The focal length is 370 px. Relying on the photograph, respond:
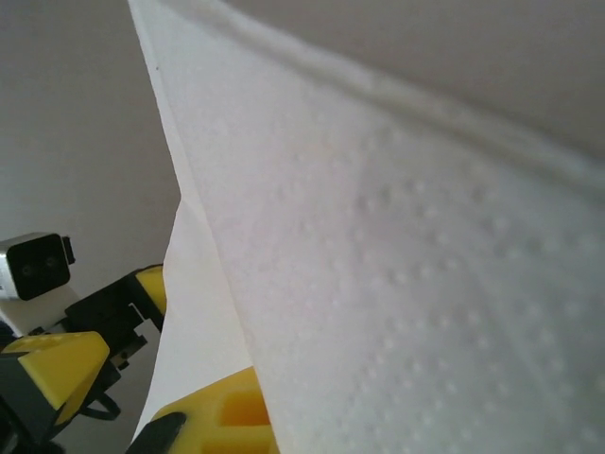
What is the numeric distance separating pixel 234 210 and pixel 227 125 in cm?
1.4

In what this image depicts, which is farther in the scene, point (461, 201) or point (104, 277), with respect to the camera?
point (104, 277)

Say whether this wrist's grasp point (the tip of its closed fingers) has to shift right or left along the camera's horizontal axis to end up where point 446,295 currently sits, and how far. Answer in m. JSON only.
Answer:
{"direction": "right", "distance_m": 0.018}

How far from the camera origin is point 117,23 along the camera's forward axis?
618mm

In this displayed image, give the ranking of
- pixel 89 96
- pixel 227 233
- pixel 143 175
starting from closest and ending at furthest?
pixel 227 233
pixel 89 96
pixel 143 175

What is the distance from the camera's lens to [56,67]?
569 millimetres

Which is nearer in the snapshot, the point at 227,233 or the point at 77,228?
the point at 227,233

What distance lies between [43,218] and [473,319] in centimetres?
68.7

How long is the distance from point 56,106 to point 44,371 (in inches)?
20.67

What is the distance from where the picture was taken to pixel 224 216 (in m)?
0.066

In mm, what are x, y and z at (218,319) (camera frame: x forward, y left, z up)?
(98, 22, -23)

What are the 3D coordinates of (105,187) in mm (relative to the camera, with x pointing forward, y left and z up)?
(644, 343, 74)

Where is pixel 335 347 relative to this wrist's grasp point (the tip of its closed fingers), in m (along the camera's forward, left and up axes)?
(-0.039, -0.004, 0.019)

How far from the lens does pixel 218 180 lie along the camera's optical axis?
65 mm

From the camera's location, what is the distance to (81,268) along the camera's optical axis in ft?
2.087

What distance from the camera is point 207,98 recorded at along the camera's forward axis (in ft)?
0.210

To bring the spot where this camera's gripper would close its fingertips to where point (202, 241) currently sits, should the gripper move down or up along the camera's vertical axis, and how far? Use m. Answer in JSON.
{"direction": "up", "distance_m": 0.033}

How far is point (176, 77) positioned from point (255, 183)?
0.089ft

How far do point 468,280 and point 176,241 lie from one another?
0.085 meters

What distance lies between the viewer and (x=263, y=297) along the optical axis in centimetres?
6.2

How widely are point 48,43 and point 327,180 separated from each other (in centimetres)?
69.5

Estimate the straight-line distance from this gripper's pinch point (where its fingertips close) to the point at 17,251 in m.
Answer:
0.258

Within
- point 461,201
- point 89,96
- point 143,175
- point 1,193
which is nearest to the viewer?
point 461,201

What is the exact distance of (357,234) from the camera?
52 millimetres

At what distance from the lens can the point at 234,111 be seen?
0.061m

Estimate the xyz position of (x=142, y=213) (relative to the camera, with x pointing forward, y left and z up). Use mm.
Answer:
(695, 300, 32)

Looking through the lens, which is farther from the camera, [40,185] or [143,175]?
[143,175]
